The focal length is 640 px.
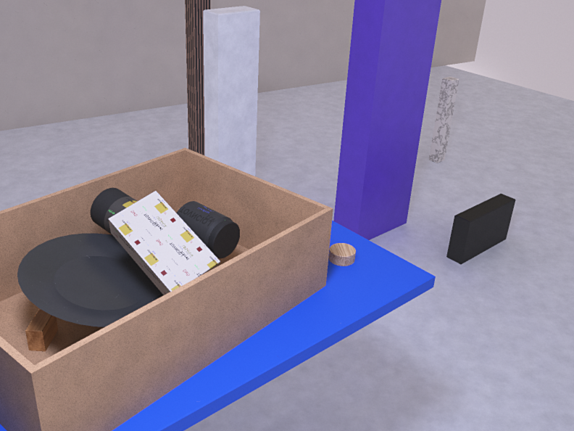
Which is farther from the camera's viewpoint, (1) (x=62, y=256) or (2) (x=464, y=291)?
(2) (x=464, y=291)

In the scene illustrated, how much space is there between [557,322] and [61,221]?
1.97 meters

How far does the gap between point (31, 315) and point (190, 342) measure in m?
0.33

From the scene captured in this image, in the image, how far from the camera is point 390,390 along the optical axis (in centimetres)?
207.5

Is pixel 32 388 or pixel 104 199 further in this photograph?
pixel 104 199

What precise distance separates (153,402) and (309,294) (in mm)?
377

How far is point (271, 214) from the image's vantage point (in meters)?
1.26

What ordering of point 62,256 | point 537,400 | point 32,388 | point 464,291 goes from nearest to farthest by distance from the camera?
point 32,388 → point 62,256 → point 537,400 → point 464,291

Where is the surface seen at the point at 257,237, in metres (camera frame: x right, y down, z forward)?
(-0.061, 0.046, 1.311)

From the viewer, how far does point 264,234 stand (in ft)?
4.25

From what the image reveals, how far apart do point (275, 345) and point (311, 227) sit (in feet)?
0.70

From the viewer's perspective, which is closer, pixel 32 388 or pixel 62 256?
pixel 32 388

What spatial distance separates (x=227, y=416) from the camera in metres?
1.94

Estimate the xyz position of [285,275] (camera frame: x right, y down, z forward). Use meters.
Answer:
(-0.002, 0.105, 1.115)

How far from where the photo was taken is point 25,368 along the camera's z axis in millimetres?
757

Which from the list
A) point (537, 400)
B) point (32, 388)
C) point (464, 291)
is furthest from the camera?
point (464, 291)

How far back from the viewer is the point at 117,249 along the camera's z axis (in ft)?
3.75

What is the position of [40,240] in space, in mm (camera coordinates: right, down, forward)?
(-451, 46, 1164)

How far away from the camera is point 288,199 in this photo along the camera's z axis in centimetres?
121.5

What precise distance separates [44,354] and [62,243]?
0.638ft

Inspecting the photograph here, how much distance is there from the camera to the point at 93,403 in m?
0.85

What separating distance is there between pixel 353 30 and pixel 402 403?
1.43 metres

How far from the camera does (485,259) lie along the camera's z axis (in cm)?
283.5
